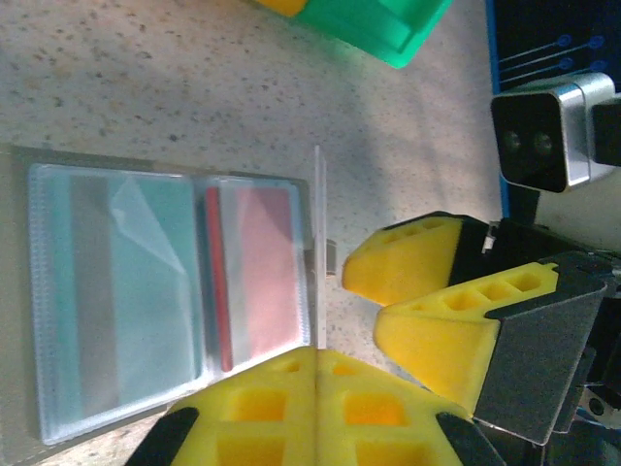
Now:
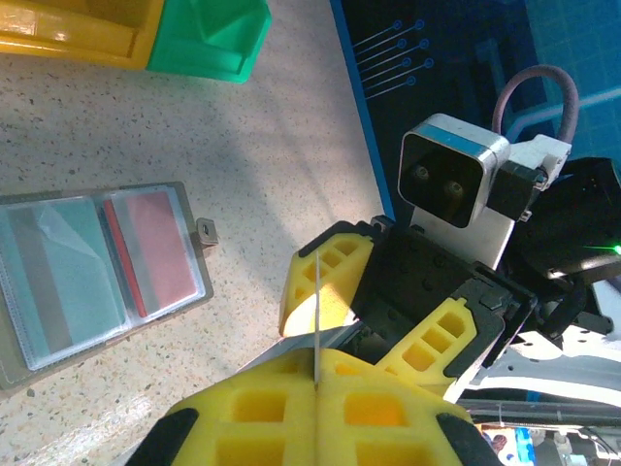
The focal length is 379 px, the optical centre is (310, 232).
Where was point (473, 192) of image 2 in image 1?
moved
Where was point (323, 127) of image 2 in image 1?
[462, 147]
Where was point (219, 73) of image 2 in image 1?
[379, 46]
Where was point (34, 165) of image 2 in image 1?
[125, 117]
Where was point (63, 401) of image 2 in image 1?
out of view
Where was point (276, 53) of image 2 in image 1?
[428, 47]
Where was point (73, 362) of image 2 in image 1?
[115, 432]
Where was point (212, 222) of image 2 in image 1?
[334, 245]
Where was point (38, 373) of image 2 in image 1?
[56, 449]
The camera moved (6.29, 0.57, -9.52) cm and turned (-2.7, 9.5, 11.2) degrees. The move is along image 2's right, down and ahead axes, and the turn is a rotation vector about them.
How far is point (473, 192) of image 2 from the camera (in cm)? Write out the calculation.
Same point in image 1: it moved, so can't triangulate
Depth: about 16.7 cm
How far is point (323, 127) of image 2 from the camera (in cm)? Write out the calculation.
Same point in image 1: (462, 147)
Lens distortion: small
Corrected for the turn = (462, 147) rotated by (2.7, -9.5, -11.2) degrees = (375, 111)
Parallax in x = 375 - 323 = 52 px
Pixels from centre = 375 - 310 = 65 px
Depth = (focal length * move right - pixels from centre * move ahead) / parallax = (379 * 6.29 - 65 * (-9.52)) / 52 = (2383.91 - (-618.8)) / 52 = 3002.71 / 52 = 57.7 cm
